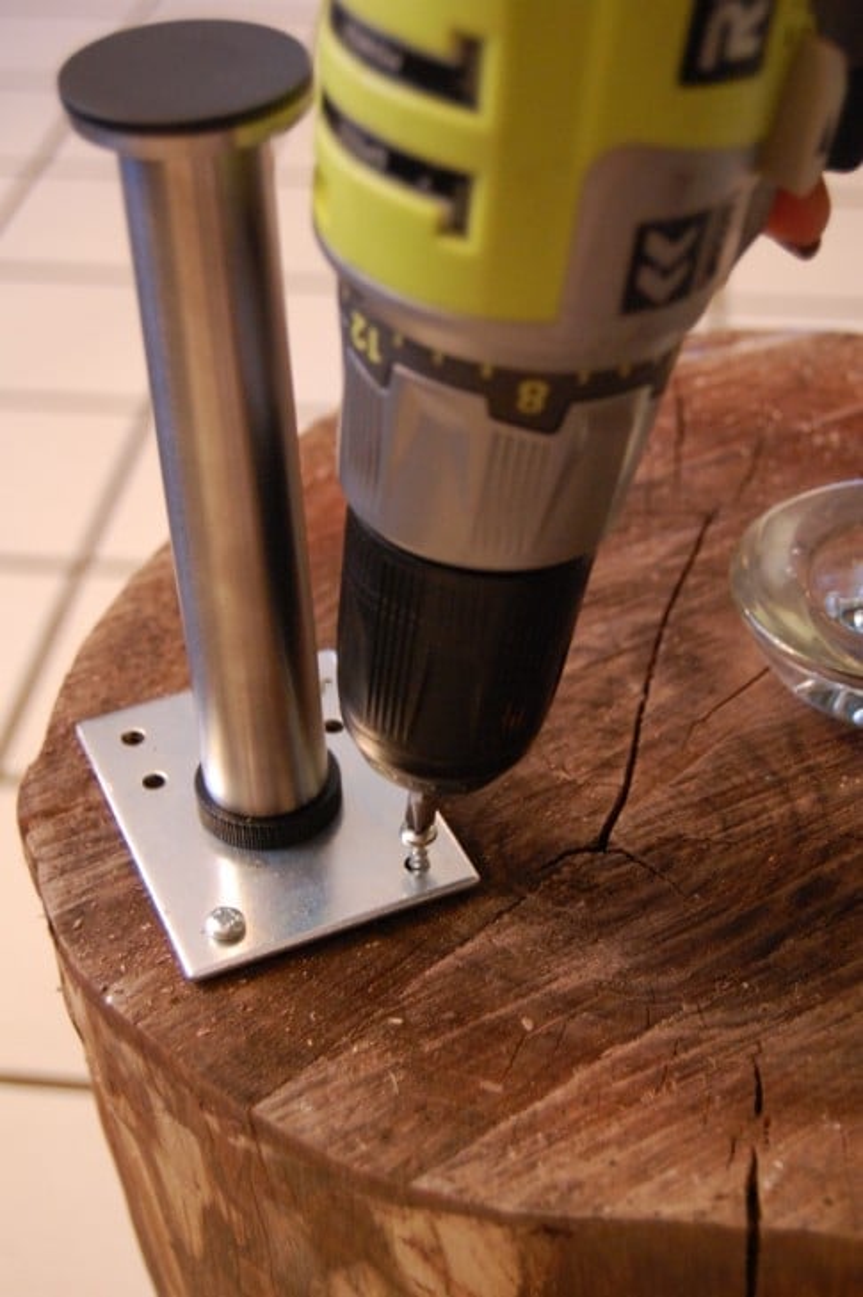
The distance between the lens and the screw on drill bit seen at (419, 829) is 50.4 centimetres.
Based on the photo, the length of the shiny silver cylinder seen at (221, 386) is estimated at 15.4 centimetres.
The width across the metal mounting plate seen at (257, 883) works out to 7.6 centimetres.
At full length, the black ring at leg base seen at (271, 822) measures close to 3.0 centimetres.
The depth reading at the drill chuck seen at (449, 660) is 44.8 centimetres.
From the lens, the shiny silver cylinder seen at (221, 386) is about 44.7 centimetres away.
